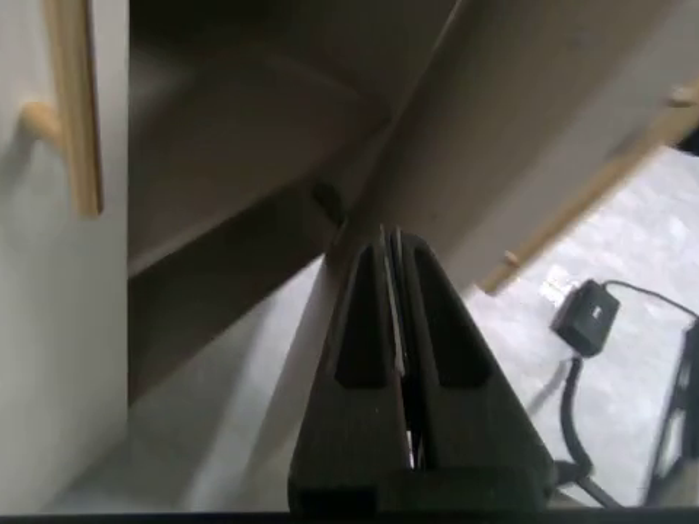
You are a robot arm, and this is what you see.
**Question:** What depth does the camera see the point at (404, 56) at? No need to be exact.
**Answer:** 53 cm

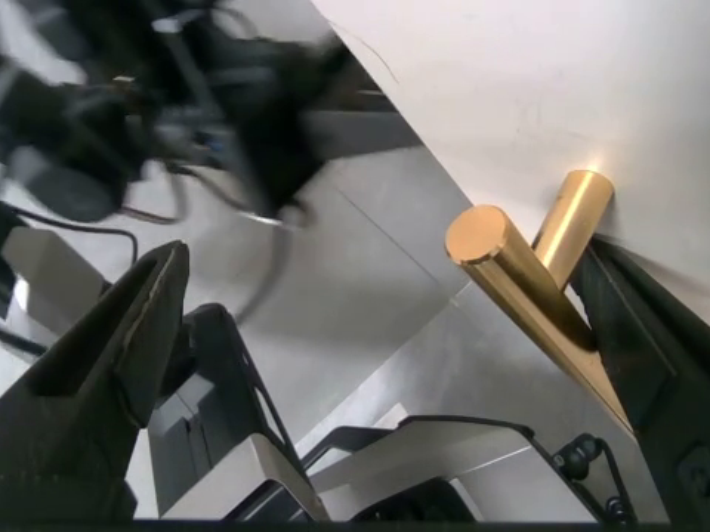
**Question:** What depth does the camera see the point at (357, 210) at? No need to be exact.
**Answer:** 73 cm

